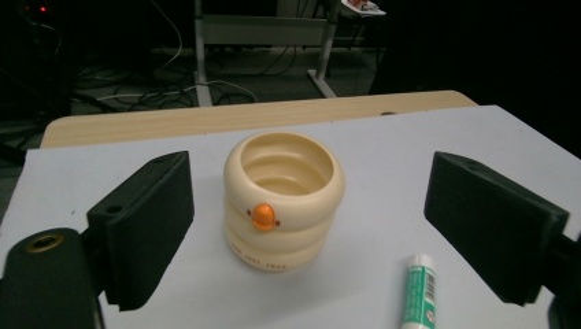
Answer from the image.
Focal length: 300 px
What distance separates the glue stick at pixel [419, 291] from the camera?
It's roughly 0.26m from the lens.

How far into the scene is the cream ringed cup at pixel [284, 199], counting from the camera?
Looks like 0.22m.

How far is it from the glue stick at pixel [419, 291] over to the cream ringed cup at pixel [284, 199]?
0.15m

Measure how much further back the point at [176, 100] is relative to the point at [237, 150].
Roughly 1.37m farther from the camera.

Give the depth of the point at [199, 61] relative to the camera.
I'd estimate 1.60m.

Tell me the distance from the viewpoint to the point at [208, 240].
Close to 0.29m.

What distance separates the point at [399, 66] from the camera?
Roughly 1.43m from the viewpoint.

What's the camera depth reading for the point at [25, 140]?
It's about 1.23m away.

